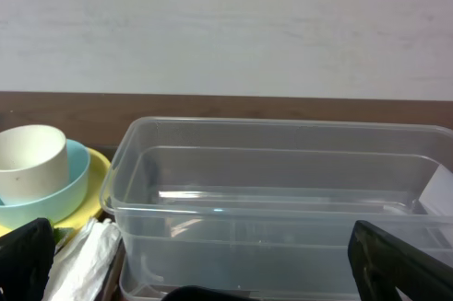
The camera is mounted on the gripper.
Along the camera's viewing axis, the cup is 30.4cm out.
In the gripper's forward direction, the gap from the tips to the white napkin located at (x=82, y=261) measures 11.1cm.
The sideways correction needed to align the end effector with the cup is 18.2cm to the left.
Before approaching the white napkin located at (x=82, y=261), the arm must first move 9.7cm to the left and 12.8cm down.
